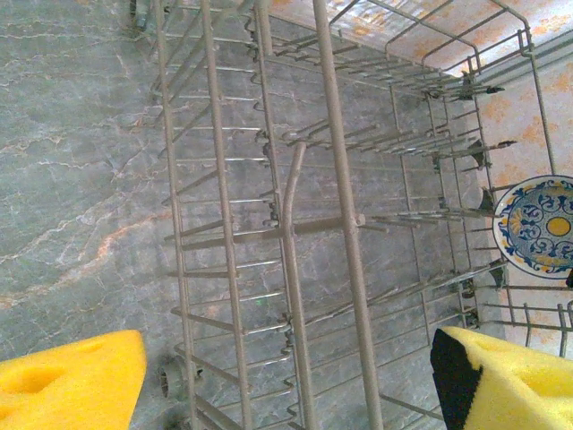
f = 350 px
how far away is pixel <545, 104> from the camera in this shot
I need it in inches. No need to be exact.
25 inches

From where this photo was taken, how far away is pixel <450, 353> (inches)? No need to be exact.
3 inches

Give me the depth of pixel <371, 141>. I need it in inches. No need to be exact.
20 inches

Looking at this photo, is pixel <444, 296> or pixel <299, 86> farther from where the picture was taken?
pixel <444, 296>

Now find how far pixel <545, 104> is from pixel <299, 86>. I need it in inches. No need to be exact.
19 inches

